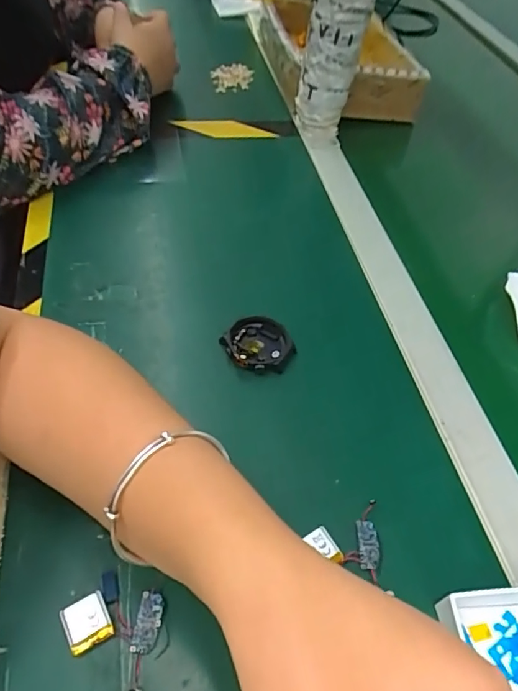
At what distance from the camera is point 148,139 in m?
0.552

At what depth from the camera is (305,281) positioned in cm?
51.5

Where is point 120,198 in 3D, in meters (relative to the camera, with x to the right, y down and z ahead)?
(-0.145, -0.155, 0.520)

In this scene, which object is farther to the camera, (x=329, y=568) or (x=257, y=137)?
(x=257, y=137)

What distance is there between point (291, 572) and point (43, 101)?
1.618ft

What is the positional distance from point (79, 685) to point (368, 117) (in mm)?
661

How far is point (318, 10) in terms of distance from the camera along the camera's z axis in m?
0.512

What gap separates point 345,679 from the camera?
5.38 inches

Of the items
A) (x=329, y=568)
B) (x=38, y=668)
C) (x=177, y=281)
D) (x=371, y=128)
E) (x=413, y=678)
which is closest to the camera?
(x=413, y=678)

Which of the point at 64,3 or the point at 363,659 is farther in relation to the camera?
the point at 64,3

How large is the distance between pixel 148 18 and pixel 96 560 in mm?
603

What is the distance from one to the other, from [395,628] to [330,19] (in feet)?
1.805

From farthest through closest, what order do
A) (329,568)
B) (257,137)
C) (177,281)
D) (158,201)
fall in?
(257,137), (158,201), (177,281), (329,568)

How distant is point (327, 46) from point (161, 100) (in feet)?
0.807

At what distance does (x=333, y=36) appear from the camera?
519mm

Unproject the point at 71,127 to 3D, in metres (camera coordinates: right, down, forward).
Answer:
(-0.185, -0.216, 0.489)

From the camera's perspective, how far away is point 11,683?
0.797 feet

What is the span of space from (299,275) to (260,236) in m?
0.059

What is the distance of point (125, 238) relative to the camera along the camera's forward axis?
47.2cm

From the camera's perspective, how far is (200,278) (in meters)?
0.487

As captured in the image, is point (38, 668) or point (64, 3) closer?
point (38, 668)

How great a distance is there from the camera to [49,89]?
1.612ft

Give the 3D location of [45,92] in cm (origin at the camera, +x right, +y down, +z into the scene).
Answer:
(-21.0, -24.9, 48.8)
